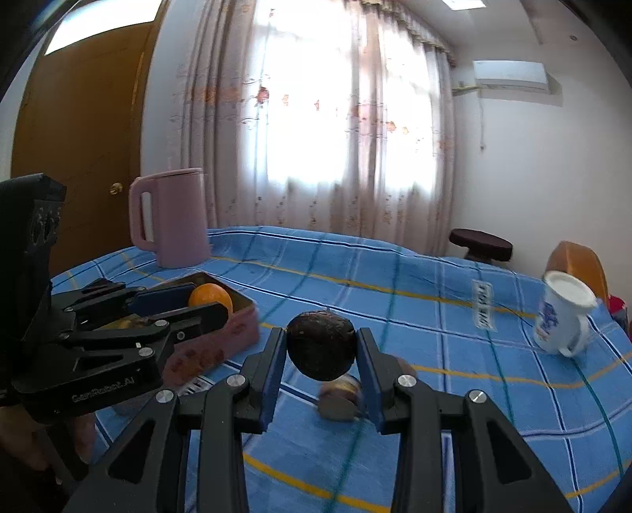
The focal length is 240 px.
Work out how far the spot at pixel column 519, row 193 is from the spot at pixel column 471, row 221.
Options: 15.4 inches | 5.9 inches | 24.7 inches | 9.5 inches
24.7 inches

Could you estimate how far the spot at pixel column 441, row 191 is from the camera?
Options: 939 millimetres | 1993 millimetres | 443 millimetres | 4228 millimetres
1993 millimetres

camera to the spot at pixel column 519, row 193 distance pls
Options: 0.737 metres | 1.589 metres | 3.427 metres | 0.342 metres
1.589 metres

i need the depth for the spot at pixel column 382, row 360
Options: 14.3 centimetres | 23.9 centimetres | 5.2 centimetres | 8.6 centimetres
8.6 centimetres

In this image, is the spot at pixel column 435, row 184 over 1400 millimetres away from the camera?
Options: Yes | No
Yes

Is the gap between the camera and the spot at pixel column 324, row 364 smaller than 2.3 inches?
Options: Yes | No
No

